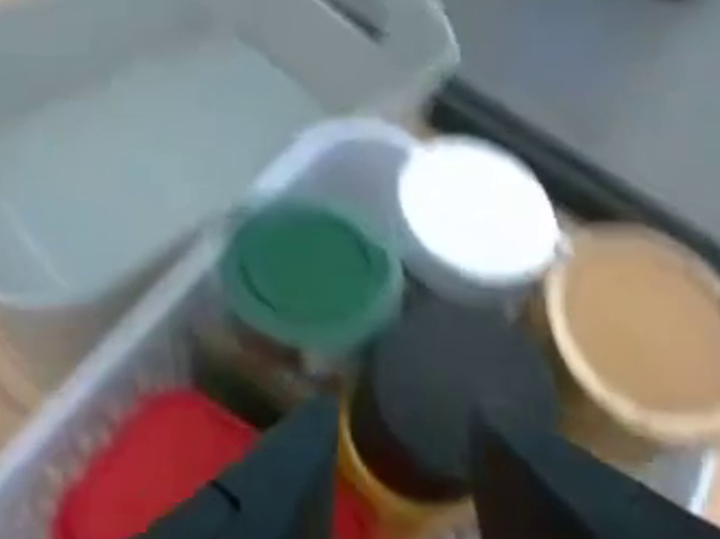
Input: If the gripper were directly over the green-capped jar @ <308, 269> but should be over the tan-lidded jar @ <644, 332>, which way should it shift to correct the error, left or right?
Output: Right
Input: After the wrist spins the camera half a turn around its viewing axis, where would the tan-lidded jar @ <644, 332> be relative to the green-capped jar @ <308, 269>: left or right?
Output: Left
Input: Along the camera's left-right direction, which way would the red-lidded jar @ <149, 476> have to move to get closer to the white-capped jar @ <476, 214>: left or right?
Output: Right
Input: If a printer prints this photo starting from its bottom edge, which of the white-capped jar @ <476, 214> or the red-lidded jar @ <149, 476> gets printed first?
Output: The red-lidded jar
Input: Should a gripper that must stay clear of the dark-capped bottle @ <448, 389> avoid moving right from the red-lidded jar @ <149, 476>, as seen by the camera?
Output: Yes
